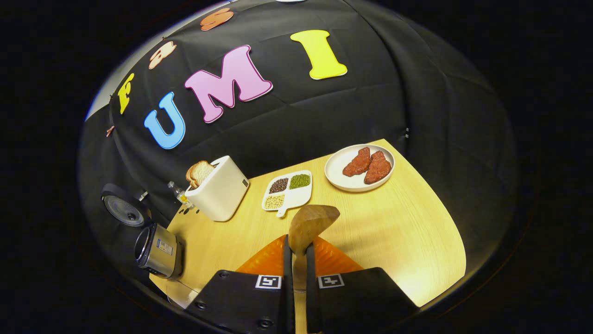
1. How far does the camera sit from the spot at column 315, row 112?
57.5cm
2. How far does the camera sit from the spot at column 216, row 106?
52.9cm
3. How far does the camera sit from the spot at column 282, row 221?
36.2cm
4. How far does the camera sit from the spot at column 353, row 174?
38.2cm
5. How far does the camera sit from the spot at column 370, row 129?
62.0cm
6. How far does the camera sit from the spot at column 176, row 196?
57.5cm
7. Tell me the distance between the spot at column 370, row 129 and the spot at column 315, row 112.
28.0cm
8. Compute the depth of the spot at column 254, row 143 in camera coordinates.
64.6cm
